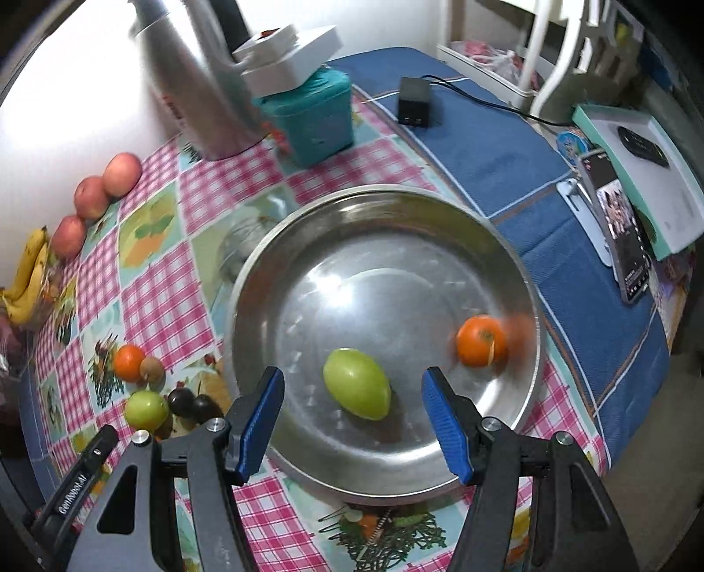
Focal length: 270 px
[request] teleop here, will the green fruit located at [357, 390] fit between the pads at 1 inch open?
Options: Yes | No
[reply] No
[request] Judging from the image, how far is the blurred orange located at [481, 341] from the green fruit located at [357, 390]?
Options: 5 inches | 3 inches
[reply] 3 inches
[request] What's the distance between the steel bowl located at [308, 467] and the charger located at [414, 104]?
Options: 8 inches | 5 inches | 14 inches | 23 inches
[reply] 14 inches
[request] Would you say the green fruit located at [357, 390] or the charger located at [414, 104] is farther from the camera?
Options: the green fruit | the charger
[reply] the charger
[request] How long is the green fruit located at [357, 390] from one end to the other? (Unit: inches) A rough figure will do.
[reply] 2 inches
